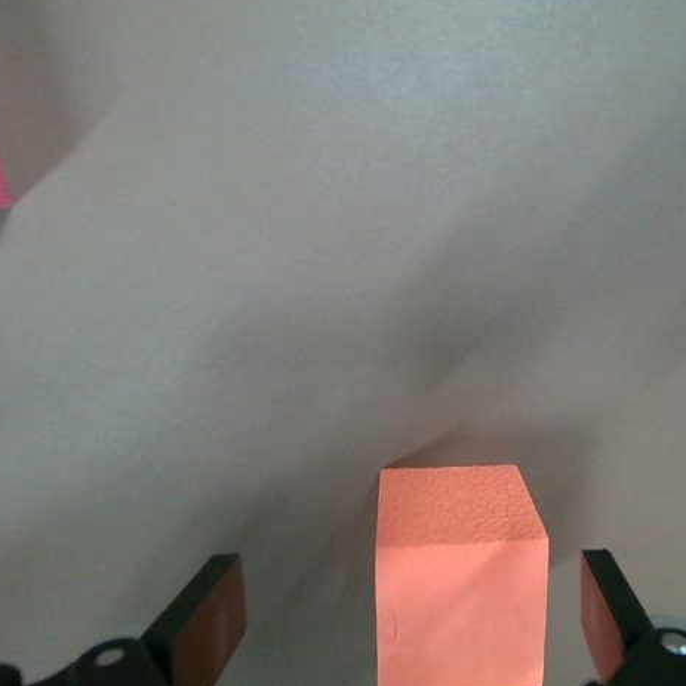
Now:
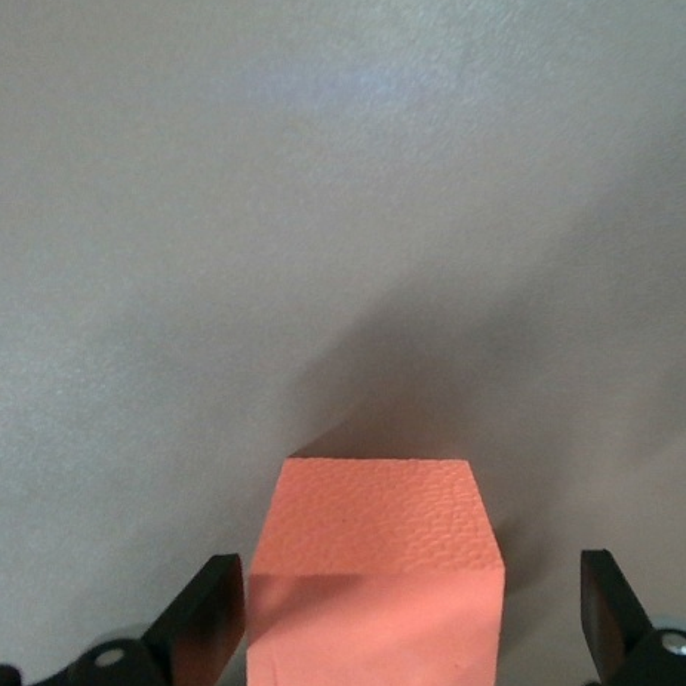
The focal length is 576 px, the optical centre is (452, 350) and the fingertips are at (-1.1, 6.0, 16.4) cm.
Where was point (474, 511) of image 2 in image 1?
[524, 502]
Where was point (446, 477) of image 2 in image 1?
[501, 478]
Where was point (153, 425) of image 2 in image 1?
[268, 435]
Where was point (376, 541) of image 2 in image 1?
[458, 524]
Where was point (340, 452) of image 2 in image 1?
[421, 464]
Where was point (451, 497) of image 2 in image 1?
[506, 492]
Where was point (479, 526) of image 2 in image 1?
[528, 512]
